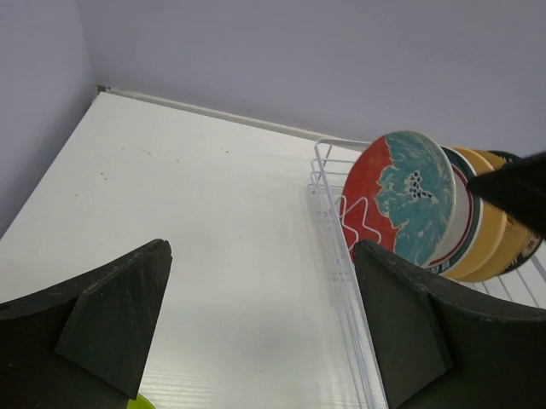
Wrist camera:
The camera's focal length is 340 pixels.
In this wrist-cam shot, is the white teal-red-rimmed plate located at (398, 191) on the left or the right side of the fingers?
Relative to the gripper, the white teal-red-rimmed plate located at (398, 191) is on the right.
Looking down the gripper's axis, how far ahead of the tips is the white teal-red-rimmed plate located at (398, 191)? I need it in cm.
The axial distance from the jaws to the white teal-red-rimmed plate located at (398, 191) is 22.8 centimeters.
